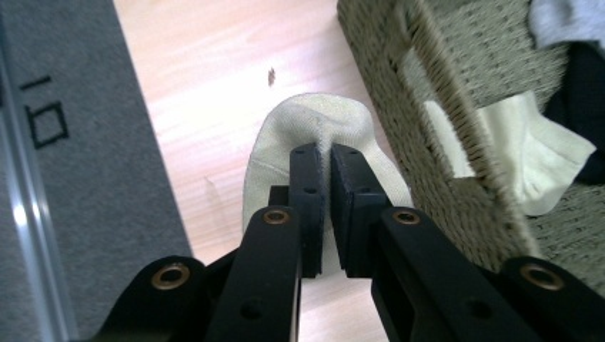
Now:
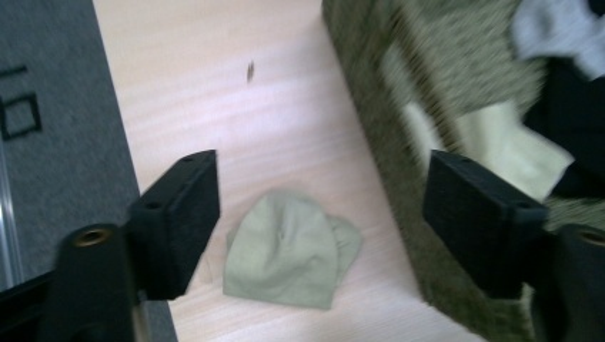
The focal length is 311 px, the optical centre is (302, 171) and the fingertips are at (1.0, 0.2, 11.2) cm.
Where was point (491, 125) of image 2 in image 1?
[511, 117]
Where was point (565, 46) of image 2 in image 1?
[587, 31]
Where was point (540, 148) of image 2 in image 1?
[561, 138]
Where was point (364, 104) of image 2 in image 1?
[384, 104]
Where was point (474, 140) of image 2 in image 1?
[494, 133]
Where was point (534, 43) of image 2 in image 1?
[554, 30]
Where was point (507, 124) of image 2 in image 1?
[526, 116]
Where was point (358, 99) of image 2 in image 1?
[377, 98]
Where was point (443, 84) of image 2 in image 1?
[460, 77]
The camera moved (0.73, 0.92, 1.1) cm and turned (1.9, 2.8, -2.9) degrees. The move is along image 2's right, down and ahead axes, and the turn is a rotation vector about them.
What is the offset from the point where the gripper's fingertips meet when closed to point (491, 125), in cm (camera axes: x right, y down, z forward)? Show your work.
Same point in image 1: (511, 117)
Lens distortion: small
Corrected for the turn = (511, 117) rotated by (-1.9, -2.8, 2.9) degrees = (491, 139)
Shift in y = 139 - 125 = 14 px
Pixels from centre = 139 - 171 = -32 px
Depth = (focal length * move down - pixels from centre * move ahead) / shift = (311 * 0.92 - (-32) * 1.1) / 14 = (286.12 - (-35.2)) / 14 = 321.32 / 14 = 23.0 cm
Right of the camera ~ 14.2 cm
Down from the camera ~ -3.4 cm
Offset = (right, down, depth) - fingertips = (14.2, -3.4, 23.0) - (1.0, 0.2, 11.2) = (13.2, -3.6, 11.8) cm
Would closing now pinch that exact spot? no
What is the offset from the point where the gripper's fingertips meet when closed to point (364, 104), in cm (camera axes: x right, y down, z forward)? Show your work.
Same point in image 1: (384, 104)
Lens distortion: small
Corrected for the turn = (384, 104) rotated by (-1.9, -2.8, 2.9) degrees = (370, 119)
Shift in y = 119 - 104 = 15 px
Pixels from centre = 119 - 171 = -52 px
Depth = (focal length * move down - pixels from centre * move ahead) / shift = (311 * 0.92 - (-52) * 1.1) / 15 = (286.12 - (-57.2)) / 15 = 343.32 / 15 = 22.9 cm
Right of the camera = (x - centre x) * depth / focal length = (364 - 302) * 22.9 / 311 = 4.6 cm
Down from the camera = (y - centre y) * depth / focal length = (104 - 171) * 22.9 / 311 = -4.9 cm
Offset = (right, down, depth) - fingertips = (4.6, -4.9, 22.9) - (1.0, 0.2, 11.2) = (3.6, -5.1, 11.7) cm
Would closing now pinch that exact spot? no
